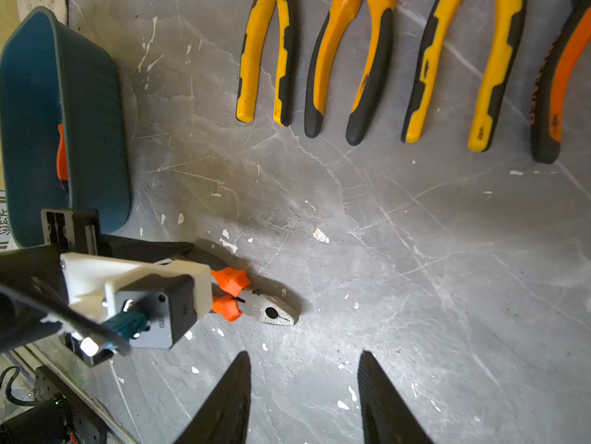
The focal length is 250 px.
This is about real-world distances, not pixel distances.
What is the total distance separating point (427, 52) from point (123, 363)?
0.449m

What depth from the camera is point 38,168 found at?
0.338 metres

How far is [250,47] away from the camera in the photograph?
215 mm

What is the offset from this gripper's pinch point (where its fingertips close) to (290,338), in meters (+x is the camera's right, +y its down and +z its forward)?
(-0.006, 0.045, 0.125)

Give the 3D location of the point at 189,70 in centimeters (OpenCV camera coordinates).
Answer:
(-11.2, -14.9, 26.6)

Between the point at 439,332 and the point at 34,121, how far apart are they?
1.664 ft

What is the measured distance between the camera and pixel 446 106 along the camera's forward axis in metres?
0.164

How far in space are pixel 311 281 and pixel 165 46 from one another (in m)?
0.288

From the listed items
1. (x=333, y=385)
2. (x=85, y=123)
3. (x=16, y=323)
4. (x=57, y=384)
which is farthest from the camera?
(x=57, y=384)

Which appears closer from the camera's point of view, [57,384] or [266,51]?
[266,51]

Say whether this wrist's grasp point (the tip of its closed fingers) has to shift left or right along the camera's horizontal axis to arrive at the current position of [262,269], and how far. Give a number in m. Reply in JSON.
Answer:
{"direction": "left", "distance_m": 0.032}

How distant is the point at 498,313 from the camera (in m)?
0.154

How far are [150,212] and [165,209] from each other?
0.090ft

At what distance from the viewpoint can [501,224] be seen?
0.152m

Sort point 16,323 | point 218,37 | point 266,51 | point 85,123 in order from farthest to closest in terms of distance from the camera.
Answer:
point 85,123
point 218,37
point 266,51
point 16,323

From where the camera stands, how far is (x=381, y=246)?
7.25 inches

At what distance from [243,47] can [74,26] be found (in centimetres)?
33.0

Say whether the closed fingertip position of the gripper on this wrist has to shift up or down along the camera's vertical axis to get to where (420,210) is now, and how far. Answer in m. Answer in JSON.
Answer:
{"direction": "up", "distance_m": 0.058}

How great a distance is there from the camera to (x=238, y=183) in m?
0.241

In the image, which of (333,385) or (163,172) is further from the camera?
(163,172)

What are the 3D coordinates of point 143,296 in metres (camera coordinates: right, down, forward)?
(-0.077, 0.035, 0.127)

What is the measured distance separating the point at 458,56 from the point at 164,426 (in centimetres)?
44.0

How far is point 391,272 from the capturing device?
0.181 meters

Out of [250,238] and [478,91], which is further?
[250,238]

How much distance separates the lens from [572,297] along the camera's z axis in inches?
5.43

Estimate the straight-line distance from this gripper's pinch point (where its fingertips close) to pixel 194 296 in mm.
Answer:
74

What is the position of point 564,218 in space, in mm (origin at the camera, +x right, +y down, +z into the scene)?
(153, -2, 139)
